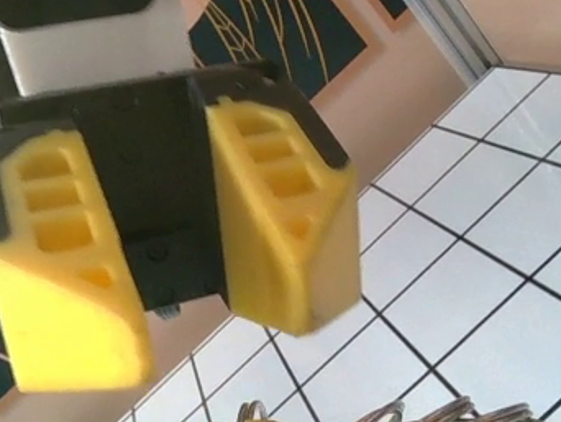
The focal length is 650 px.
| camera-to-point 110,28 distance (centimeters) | 16.9 |
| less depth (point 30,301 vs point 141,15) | point 30,301 |
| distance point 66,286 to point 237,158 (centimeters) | 5.2 |
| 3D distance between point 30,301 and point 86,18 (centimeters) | 8.3 |
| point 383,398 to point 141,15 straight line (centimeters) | 41.8 |
